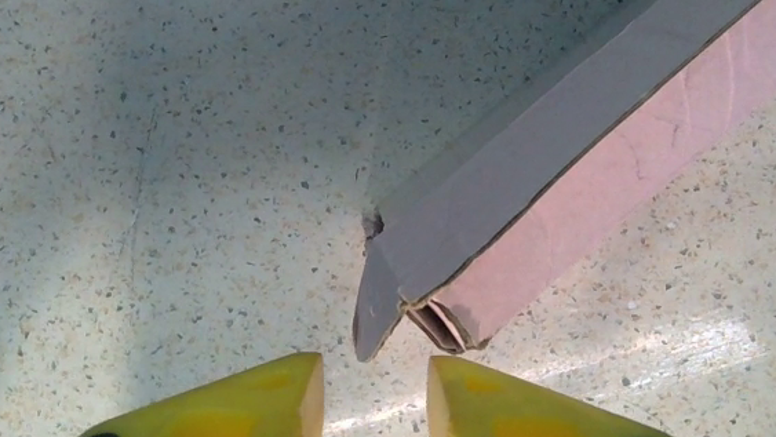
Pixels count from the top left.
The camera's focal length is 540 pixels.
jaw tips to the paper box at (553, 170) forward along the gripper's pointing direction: 3 cm.
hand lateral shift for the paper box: Right by 3 cm.
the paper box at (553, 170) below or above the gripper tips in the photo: Above.
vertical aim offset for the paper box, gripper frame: Up by 3 cm.
